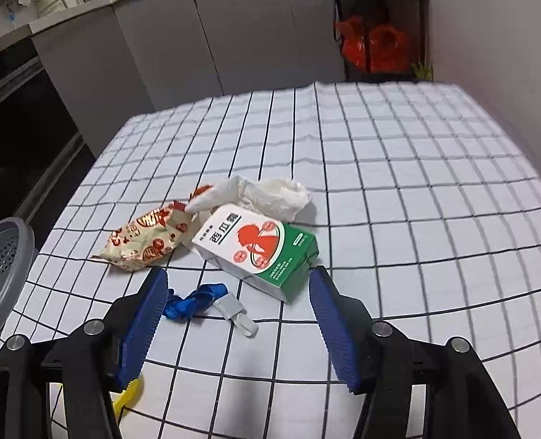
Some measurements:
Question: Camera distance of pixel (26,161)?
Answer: 51.4 cm from the camera.

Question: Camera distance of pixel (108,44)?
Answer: 80.5 cm from the camera.

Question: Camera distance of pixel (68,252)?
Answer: 29.5 cm from the camera.

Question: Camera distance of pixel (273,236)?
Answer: 22.4 cm from the camera.

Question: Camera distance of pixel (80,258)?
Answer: 28.5 cm from the camera.

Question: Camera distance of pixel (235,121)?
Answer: 42.4 cm from the camera.

